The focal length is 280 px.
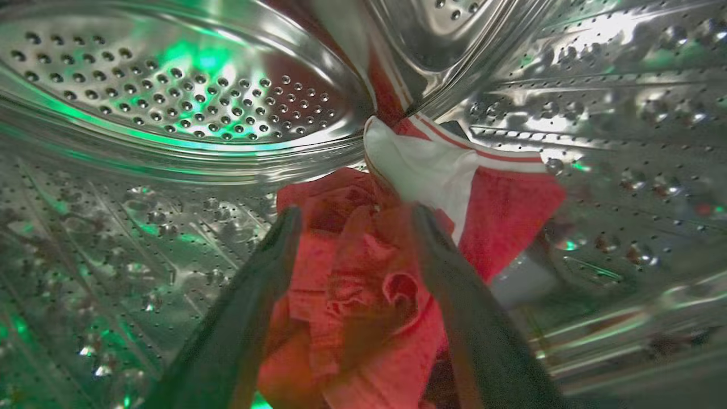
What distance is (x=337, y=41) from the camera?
0.919 ft

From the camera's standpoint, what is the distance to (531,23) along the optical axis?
0.266 metres

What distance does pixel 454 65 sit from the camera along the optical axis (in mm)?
314

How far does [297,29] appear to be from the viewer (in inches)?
10.40

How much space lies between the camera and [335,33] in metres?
0.272

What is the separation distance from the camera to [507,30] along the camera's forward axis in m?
0.281

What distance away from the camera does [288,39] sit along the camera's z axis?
27.0cm

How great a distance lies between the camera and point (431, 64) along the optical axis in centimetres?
31.0

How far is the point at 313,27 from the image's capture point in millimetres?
264
